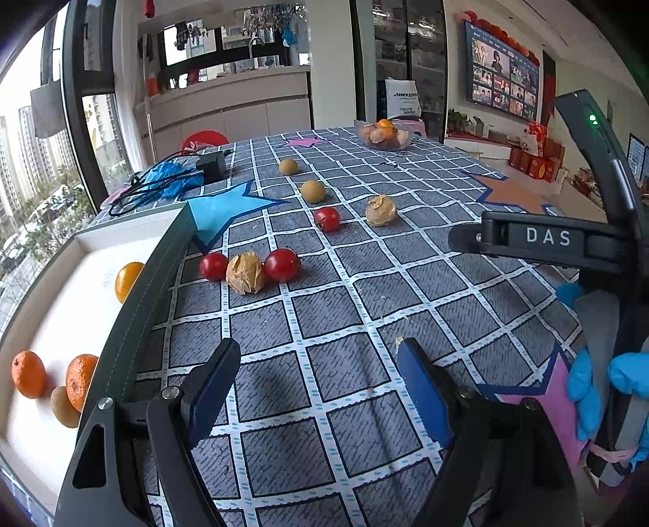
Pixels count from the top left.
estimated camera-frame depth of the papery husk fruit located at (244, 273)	15.4 cm
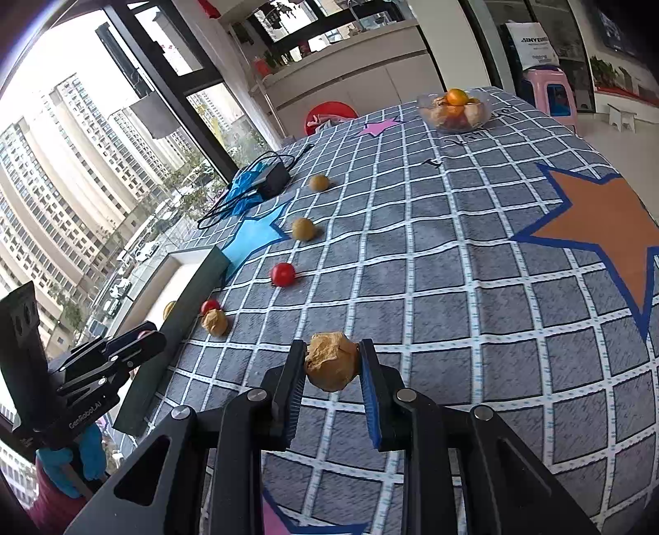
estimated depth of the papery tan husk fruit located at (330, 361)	10.1 cm
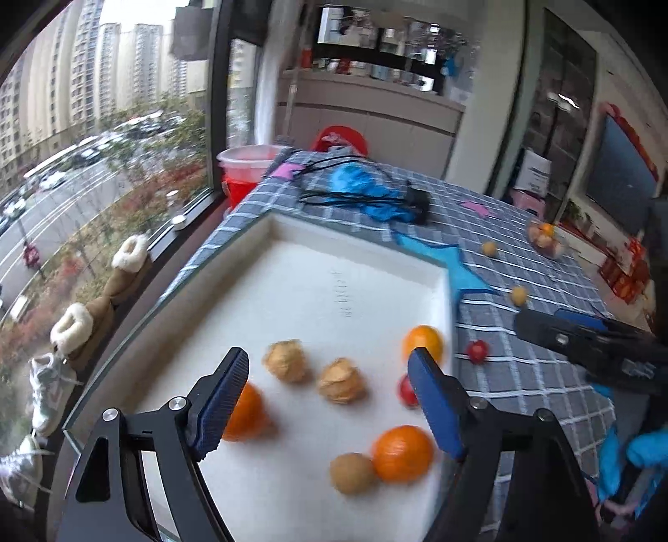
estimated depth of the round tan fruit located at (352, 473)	10.6 cm
